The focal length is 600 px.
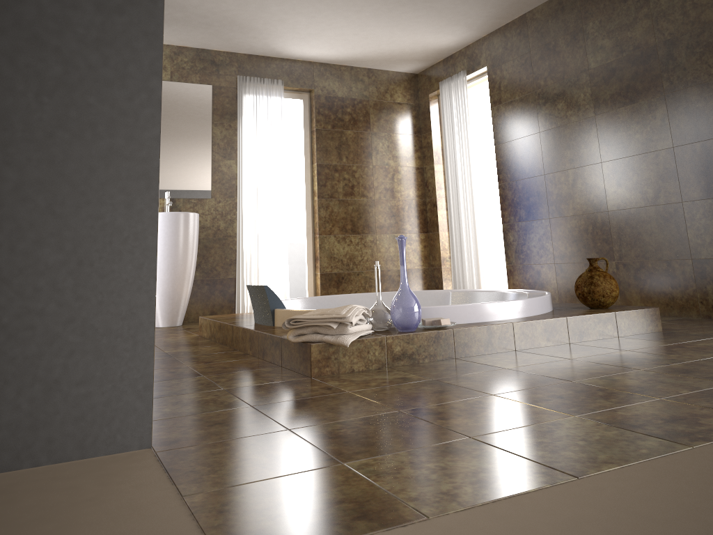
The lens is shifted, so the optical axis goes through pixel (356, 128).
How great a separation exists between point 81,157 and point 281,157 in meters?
4.29

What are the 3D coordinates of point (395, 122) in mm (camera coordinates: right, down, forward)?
(420, -66, 6541)

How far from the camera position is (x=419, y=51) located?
6.12 metres

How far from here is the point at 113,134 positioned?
62.4 inches

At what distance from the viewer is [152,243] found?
1570 mm

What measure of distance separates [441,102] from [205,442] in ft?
16.6

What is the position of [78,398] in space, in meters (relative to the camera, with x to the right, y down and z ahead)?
(-0.66, 0.64, 1.42)

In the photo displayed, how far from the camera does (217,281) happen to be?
5342 millimetres

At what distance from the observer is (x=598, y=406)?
166 cm

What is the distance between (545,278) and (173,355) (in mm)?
3035

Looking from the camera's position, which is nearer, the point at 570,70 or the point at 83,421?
the point at 83,421

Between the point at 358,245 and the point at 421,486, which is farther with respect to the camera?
the point at 358,245

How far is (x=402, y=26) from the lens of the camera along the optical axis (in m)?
5.43

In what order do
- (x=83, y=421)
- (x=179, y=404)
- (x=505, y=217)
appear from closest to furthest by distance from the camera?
(x=83, y=421) < (x=179, y=404) < (x=505, y=217)

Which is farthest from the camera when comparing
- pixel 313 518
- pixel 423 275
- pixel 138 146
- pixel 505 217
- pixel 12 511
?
pixel 423 275

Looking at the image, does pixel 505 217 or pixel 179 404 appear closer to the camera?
pixel 179 404

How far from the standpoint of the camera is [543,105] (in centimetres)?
500

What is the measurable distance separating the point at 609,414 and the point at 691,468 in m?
0.42

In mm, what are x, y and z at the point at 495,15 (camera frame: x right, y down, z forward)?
(1222, -997, 5293)

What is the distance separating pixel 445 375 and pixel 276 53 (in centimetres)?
426

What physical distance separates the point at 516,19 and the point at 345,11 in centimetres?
155

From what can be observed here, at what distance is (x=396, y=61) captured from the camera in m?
6.38

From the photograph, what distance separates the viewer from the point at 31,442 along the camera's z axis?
1364 millimetres
